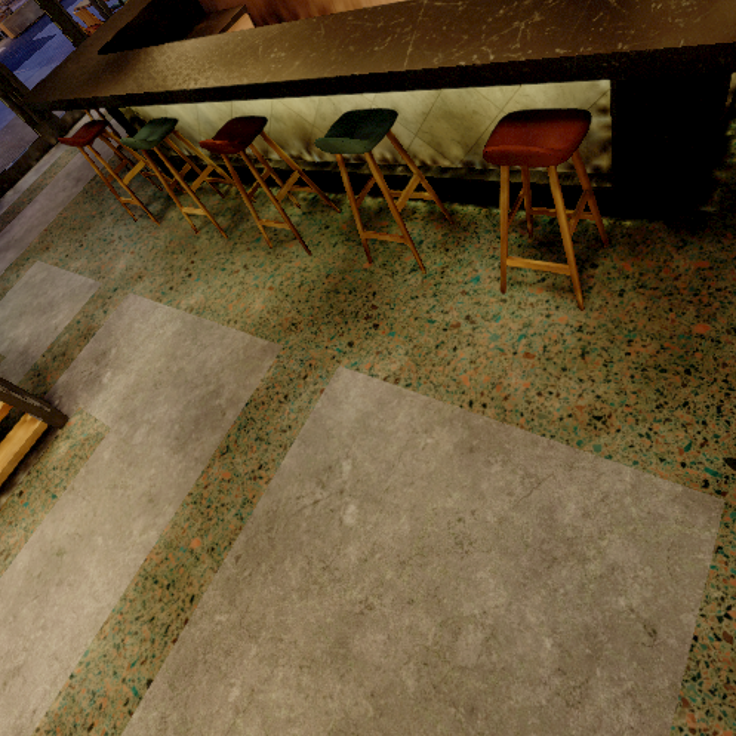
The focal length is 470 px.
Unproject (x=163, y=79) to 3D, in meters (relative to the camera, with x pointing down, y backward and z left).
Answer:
(-1.98, -3.21, 1.39)

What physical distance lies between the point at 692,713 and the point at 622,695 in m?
0.21

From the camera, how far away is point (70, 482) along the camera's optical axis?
3.42 m

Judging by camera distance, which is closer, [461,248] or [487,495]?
[487,495]

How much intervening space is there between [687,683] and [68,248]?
6191 millimetres

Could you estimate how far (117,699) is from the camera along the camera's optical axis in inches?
98.2

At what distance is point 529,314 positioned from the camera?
8.38 feet

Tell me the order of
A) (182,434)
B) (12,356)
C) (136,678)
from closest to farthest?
(136,678) → (182,434) → (12,356)

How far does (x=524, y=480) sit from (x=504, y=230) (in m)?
1.20

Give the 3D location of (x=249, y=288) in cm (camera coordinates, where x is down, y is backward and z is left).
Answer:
(-63, -367, 90)

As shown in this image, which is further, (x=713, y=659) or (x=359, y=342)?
(x=359, y=342)

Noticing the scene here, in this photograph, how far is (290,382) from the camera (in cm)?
303

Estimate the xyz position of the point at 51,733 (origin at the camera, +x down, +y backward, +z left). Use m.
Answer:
(1.80, -2.56, 1.56)

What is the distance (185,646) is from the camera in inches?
97.5

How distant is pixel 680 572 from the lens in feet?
5.81

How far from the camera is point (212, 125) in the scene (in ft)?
13.3

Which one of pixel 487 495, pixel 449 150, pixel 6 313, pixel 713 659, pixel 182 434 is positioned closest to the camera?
pixel 713 659

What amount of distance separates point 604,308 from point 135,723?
3046 mm

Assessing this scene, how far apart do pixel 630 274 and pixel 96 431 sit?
12.0 feet

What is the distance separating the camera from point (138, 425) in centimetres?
342

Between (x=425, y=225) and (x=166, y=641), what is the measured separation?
2.84 m

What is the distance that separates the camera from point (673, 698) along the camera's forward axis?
1.63 meters

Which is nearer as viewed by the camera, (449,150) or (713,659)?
(713,659)
